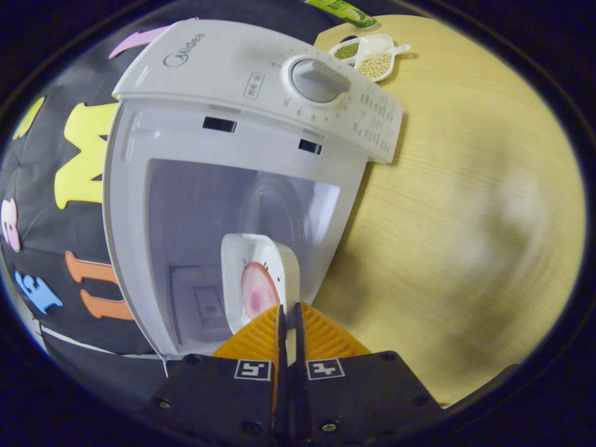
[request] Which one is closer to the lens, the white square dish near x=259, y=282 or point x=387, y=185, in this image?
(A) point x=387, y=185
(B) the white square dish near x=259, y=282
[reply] B
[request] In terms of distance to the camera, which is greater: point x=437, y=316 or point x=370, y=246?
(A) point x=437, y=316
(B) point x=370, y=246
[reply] B
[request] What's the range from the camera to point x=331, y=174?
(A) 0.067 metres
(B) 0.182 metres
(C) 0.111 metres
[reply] B
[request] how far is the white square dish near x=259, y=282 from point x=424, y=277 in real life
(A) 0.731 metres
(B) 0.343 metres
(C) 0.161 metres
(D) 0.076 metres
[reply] C
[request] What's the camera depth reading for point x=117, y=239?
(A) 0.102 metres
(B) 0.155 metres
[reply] A
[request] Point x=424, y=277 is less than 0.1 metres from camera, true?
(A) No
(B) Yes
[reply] A
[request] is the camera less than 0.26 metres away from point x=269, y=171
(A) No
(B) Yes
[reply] B
